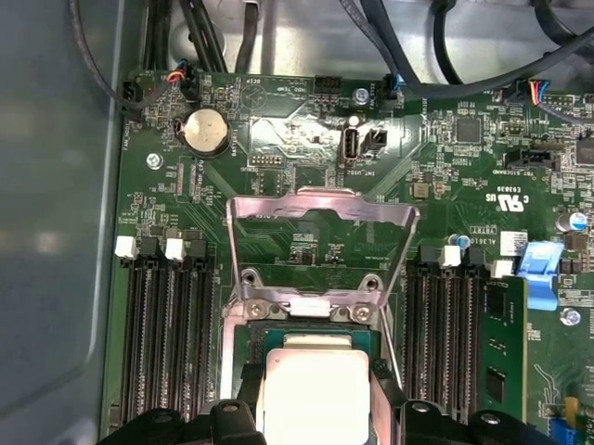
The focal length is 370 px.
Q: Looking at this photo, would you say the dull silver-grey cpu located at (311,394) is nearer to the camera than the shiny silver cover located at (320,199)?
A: Yes
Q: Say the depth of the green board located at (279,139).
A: 172 mm
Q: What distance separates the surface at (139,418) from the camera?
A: 99 mm
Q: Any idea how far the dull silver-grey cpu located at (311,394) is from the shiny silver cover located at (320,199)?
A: 82 mm
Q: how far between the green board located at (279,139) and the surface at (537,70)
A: 122 mm
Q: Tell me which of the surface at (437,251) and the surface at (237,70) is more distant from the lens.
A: The surface at (237,70)
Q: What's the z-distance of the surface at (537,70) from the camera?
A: 166 mm
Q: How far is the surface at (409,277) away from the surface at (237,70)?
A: 133 mm
